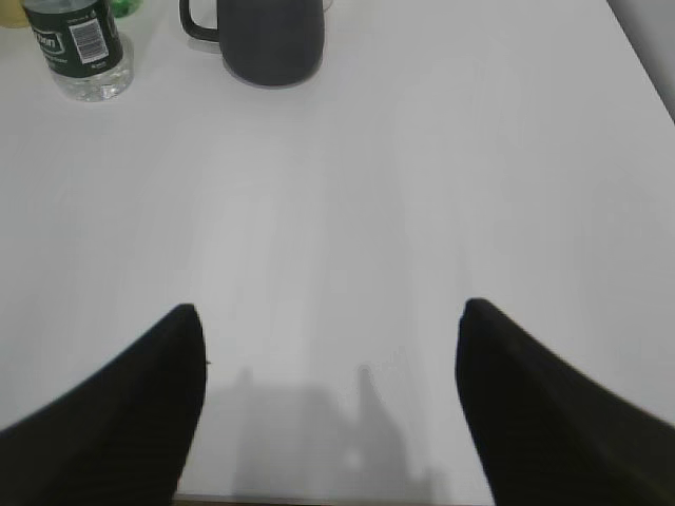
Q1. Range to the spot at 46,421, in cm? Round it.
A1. 7cm

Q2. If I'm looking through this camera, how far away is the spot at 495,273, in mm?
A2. 340mm

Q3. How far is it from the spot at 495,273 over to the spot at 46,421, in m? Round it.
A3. 0.30m

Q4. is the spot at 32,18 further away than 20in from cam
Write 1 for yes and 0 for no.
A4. 0

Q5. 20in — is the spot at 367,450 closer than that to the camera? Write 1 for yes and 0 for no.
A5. 1

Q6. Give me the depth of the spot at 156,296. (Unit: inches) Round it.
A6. 12in

